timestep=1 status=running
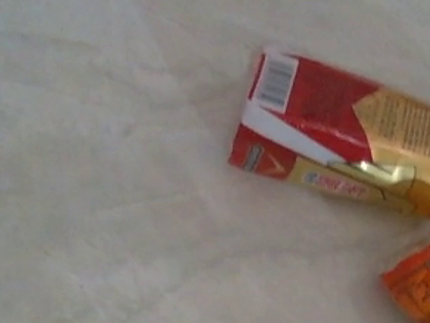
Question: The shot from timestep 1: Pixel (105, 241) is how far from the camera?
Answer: 33.4 cm

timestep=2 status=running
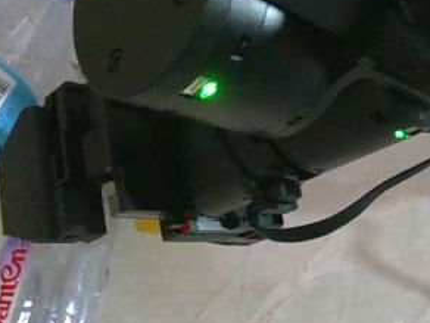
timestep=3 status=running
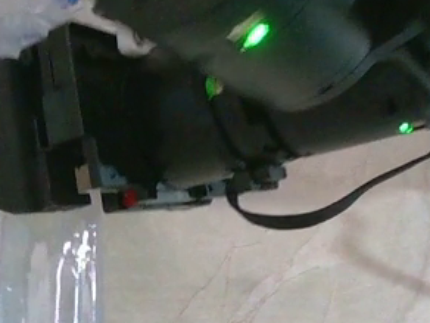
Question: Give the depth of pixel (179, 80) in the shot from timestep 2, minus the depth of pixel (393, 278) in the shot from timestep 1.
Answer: -17.4 cm

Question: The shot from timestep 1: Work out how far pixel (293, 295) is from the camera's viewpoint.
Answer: 33.2 cm

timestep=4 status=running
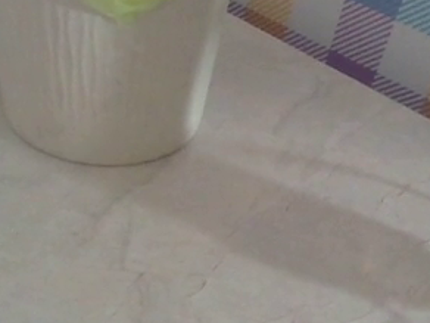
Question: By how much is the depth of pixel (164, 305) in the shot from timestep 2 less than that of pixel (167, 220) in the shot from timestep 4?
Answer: 21.1 cm

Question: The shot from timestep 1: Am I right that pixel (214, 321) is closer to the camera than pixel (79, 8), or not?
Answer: yes

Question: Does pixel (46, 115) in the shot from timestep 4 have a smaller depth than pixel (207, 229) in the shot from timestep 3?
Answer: no

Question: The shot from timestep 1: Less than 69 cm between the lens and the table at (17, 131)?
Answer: yes

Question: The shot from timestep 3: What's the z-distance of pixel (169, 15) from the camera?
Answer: 11.8 cm

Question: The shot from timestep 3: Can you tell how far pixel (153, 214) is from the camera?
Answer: 36.2 cm

